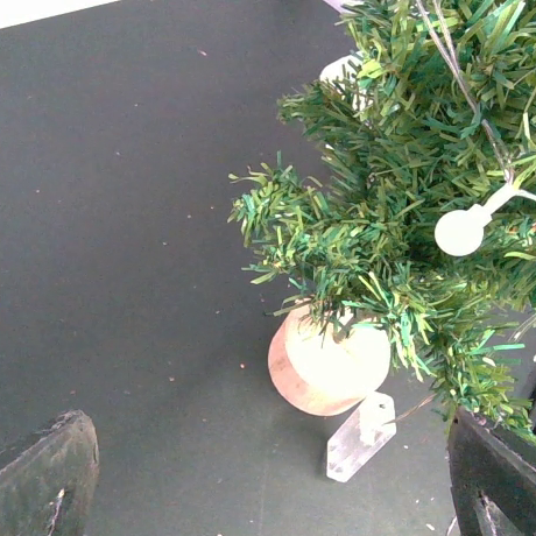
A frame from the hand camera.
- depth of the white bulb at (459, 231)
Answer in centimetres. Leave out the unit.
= 15.4
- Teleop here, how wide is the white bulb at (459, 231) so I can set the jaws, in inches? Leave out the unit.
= 0.6
